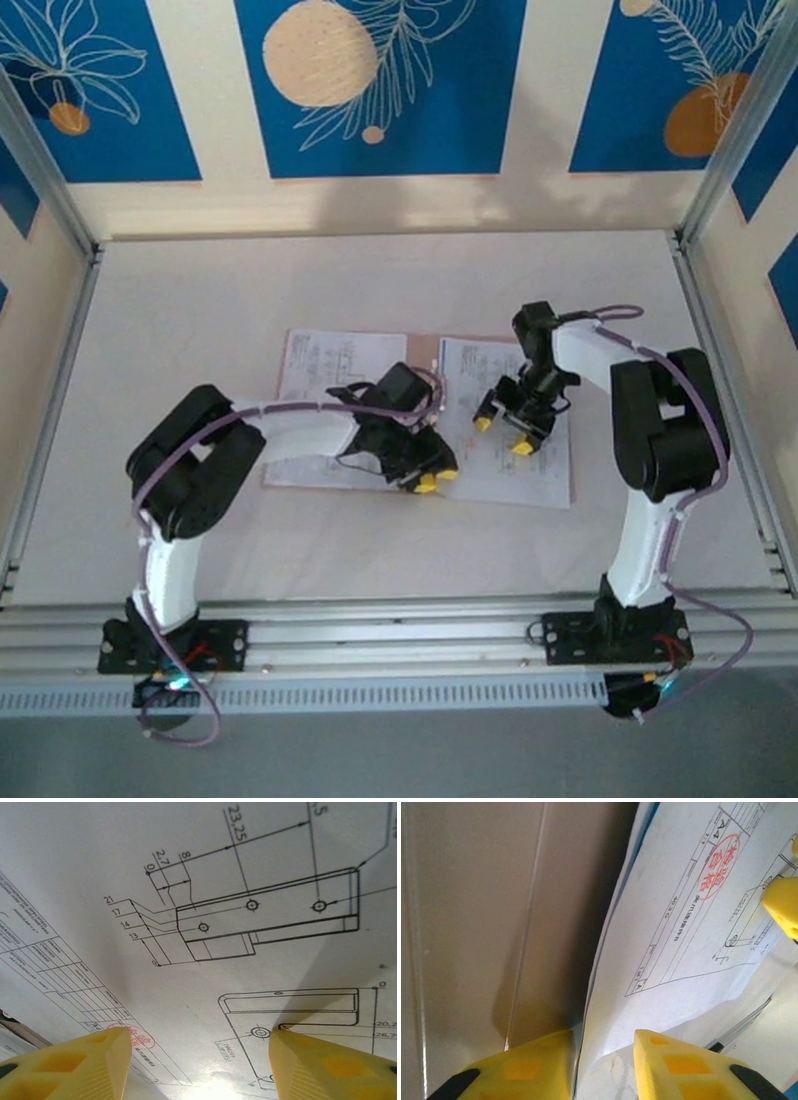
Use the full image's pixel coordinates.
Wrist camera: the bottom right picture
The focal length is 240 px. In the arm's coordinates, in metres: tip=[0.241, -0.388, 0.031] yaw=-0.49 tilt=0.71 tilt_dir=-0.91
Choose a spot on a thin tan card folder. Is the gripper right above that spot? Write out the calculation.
Thin tan card folder: pixel (476, 925)
Where the gripper would land: (590, 1026)
Gap right in the image ≈ -0.024 m
Gap up in the image ≈ 0.058 m
Image right, in the arm's axes = (cos(yaw), sin(yaw)) = (cos(-0.49), sin(-0.49)) = (0.882, -0.471)
Image up, in the arm's axes = (-sin(yaw), cos(yaw)) = (0.471, 0.882)
Move = gap right * image right + gap up * image up = -0.024 * (0.882, -0.471) + 0.058 * (0.471, 0.882) = (0.006, 0.062) m
Goal = tip + move = (0.241, -0.388) + (0.006, 0.062) = (0.247, -0.326) m
Length of the move = sqrt(0.006^2 + 0.062^2) = 0.062 m
Lined up (within 0.02 m)? 0.062 >= 0.02, so no
